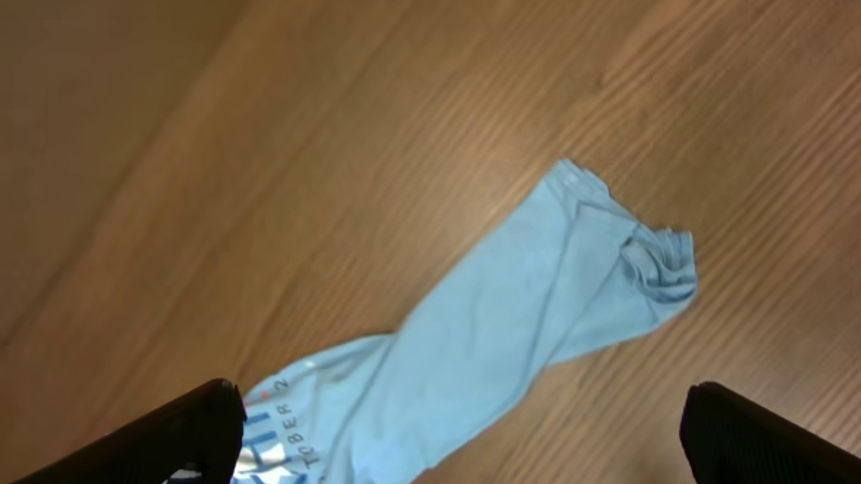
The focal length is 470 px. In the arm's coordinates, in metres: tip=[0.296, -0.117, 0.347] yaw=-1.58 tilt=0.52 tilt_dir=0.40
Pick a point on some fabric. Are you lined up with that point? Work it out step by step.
Fabric: at (574, 279)
Going straight down, the gripper lands at: (546, 288)
Error right in the image ≈ 0.025 m
Error up in the image ≈ 0.009 m
Image right, in the arm's axes = (cos(yaw), sin(yaw)) = (cos(-1.58), sin(-1.58)) = (-0.009, -1.000)
Image up, in the arm's axes = (-sin(yaw), cos(yaw)) = (1.000, -0.009)
Move = error right * image right + error up * image up = 0.025 * (-0.009, -1.000) + 0.009 * (1.000, -0.009) = (0.009, -0.025) m
Goal = tip + move = (0.296, -0.117) + (0.009, -0.025) = (0.305, -0.142) m
Distance to move = sqrt(0.009^2 + (-0.025)^2) = 0.027 m
Lined up (within 0.02 m)? 0.027 >= 0.02, so no
